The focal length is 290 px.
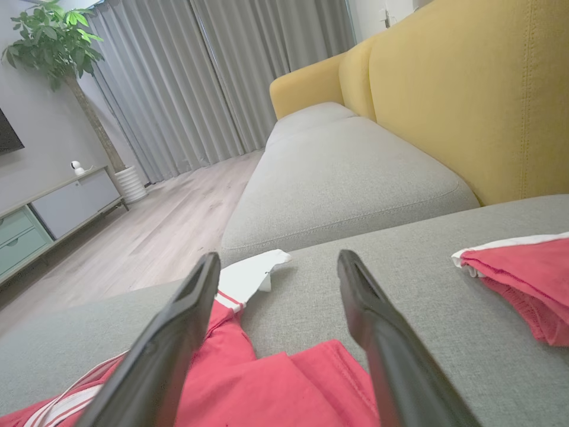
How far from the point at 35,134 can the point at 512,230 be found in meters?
3.400

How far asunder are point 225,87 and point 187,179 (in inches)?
46.06

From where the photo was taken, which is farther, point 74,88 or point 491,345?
point 74,88

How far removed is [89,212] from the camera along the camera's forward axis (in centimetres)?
248.3

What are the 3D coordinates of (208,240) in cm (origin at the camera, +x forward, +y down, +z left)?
(160.4, 15.2, 42.4)

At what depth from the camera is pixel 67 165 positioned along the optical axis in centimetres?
278.5

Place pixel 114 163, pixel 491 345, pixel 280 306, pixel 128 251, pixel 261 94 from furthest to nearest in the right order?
pixel 261 94, pixel 114 163, pixel 128 251, pixel 280 306, pixel 491 345

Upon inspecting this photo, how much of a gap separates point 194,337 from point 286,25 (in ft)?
12.321

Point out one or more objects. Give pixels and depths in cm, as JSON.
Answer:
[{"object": "yellow backrest", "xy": [488, 89], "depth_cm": 50.4}]

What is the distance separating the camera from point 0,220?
5.831 feet

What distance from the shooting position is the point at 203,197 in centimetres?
246.8

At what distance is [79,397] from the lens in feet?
0.809

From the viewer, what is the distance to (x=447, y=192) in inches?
22.40

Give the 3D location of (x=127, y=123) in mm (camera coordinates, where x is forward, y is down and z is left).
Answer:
(3711, -1145, 1997)

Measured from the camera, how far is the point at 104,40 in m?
3.349

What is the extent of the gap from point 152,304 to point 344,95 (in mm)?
2336

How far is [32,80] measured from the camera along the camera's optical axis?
265.3 centimetres

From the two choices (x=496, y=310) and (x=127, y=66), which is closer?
(x=496, y=310)
